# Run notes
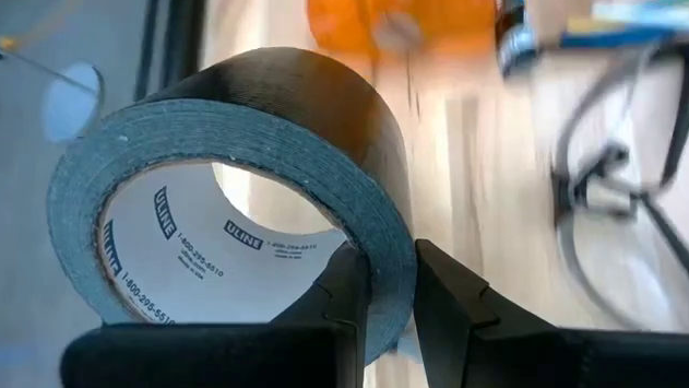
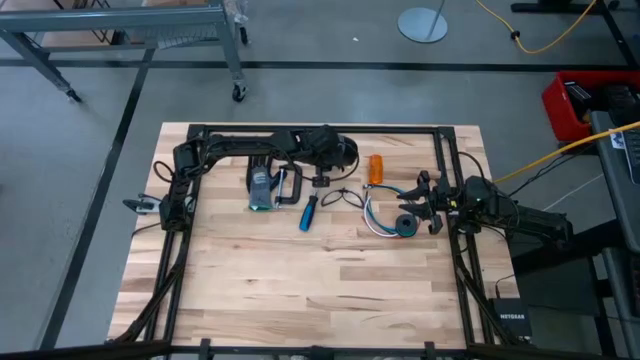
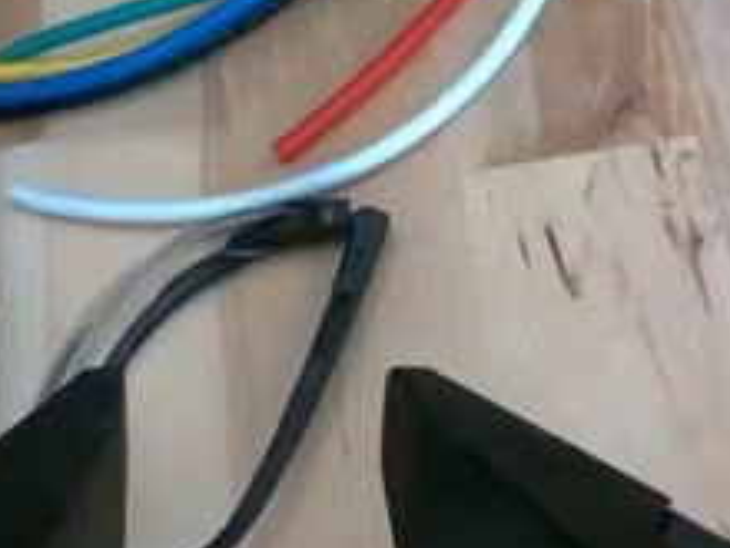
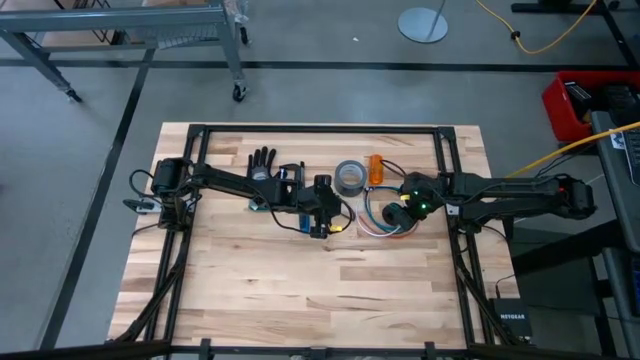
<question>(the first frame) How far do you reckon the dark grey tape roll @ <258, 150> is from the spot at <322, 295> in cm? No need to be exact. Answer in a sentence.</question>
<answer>The direct distance between the dark grey tape roll @ <258, 150> and the spot at <322, 295> works out to 3 centimeters.</answer>
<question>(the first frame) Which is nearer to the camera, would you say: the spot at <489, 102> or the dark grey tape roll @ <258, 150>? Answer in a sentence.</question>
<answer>Comparing the spot at <489, 102> with the dark grey tape roll @ <258, 150>, the nearer to the camera is the dark grey tape roll @ <258, 150>.</answer>
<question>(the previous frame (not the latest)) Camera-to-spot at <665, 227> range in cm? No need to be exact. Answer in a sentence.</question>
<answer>The distance from the camera to the spot at <665, 227> is 21 centimeters.</answer>
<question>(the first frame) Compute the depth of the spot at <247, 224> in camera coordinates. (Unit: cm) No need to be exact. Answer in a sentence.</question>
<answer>The distance from the camera to the spot at <247, 224> is 16 centimeters.</answer>
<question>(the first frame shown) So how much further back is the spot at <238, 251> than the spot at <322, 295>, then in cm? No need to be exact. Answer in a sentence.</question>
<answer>The depth gap between the spot at <322, 295> and the farther spot at <238, 251> is 8 centimeters.</answer>
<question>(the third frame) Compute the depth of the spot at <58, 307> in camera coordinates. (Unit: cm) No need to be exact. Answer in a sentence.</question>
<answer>The spot at <58, 307> is at a depth of 22 centimeters.</answer>
